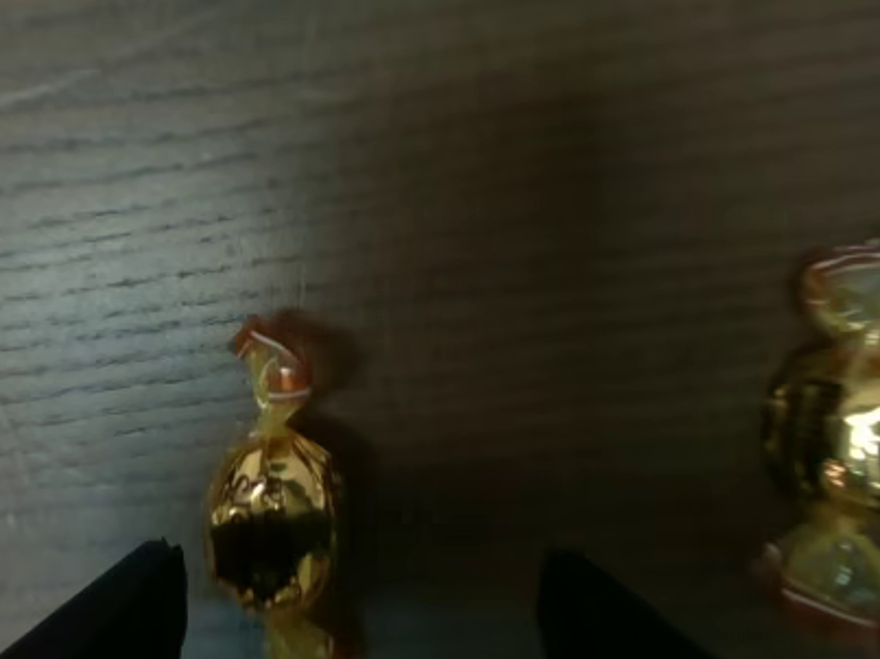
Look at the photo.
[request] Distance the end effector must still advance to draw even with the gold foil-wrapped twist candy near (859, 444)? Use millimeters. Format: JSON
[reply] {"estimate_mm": 6}
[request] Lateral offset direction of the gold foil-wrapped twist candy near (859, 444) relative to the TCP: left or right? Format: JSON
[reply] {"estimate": "right"}
